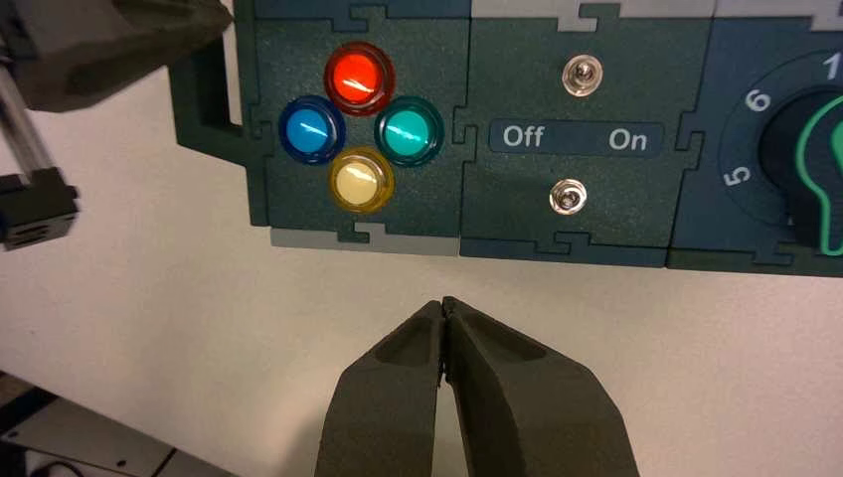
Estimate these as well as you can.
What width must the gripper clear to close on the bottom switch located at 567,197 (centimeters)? Something like 1.7 centimeters.
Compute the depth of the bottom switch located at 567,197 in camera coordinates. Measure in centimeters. Approximately 19.7 centimeters.
